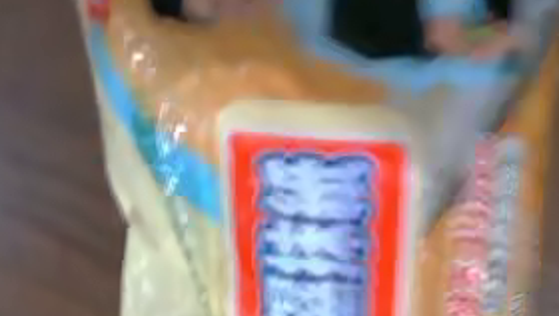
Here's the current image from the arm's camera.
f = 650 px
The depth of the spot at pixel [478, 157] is 14.3 centimetres.
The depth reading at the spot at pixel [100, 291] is 21.2 centimetres.
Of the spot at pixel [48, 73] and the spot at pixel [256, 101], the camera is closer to the spot at pixel [256, 101].
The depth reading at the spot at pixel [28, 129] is 20.9 centimetres.
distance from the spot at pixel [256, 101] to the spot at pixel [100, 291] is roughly 10.1 centimetres
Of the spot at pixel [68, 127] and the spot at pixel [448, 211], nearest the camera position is the spot at pixel [448, 211].
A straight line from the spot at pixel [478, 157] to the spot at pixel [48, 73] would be 13.2 centimetres long.
